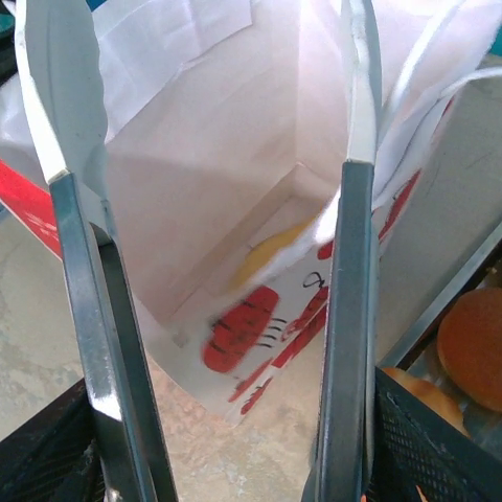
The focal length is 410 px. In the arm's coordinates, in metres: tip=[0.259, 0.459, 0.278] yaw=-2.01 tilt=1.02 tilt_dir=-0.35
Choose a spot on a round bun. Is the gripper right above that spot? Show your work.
Round bun: at (498, 337)
Spot straight below the gripper: (283, 457)
Error right in the picture ≈ 0.163 m
Error up in the picture ≈ 0.074 m
Picture right, in the arm's axes = (cos(yaw), sin(yaw)) = (cos(-2.01), sin(-2.01)) = (-0.425, -0.905)
Picture up, in the arm's axes = (-sin(yaw), cos(yaw)) = (0.905, -0.425)
Move = error right * picture right + error up * picture up = 0.163 * (-0.425, -0.905) + 0.074 * (0.905, -0.425) = (-0.002, -0.179) m
Goal = tip + move = (0.259, 0.459) + (-0.002, -0.179) = (0.257, 0.280) m
Length of the move = sqrt((-0.002)^2 + (-0.179)^2) = 0.179 m
Lined up (within 0.02 m)? 0.179 >= 0.02, so no
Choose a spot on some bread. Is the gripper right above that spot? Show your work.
Bread: at (429, 394)
Spot straight below the gripper: (283, 457)
Error right in the picture ≈ 0.111 m
Error up in the picture ≈ 0.039 m
Picture right, in the arm's axes = (cos(yaw), sin(yaw)) = (cos(-2.01), sin(-2.01)) = (-0.425, -0.905)
Picture up, in the arm's axes = (-sin(yaw), cos(yaw)) = (0.905, -0.425)
Move = error right * picture right + error up * picture up = 0.111 * (-0.425, -0.905) + 0.039 * (0.905, -0.425) = (-0.012, -0.117) m
Goal = tip + move = (0.259, 0.459) + (-0.012, -0.117) = (0.247, 0.342) m
Length of the move = sqrt((-0.012)^2 + (-0.117)^2) = 0.118 m
Lined up (within 0.02 m)? 0.118 >= 0.02, so no
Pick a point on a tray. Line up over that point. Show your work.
Tray: at (494, 431)
Spot straight below the gripper: (283, 457)
Error right in the picture ≈ 0.160 m
Error up in the picture ≈ 0.017 m
Picture right, in the arm's axes = (cos(yaw), sin(yaw)) = (cos(-2.01), sin(-2.01)) = (-0.425, -0.905)
Picture up, in the arm's axes = (-sin(yaw), cos(yaw)) = (0.905, -0.425)
Move = error right * picture right + error up * picture up = 0.160 * (-0.425, -0.905) + 0.017 * (0.905, -0.425) = (-0.053, -0.152) m
Goal = tip + move = (0.259, 0.459) + (-0.053, -0.152) = (0.206, 0.307) m
Length of the move = sqrt((-0.053)^2 + (-0.152)^2) = 0.161 m
Lined up already (within 0.02 m)? 0.161 >= 0.02, so no
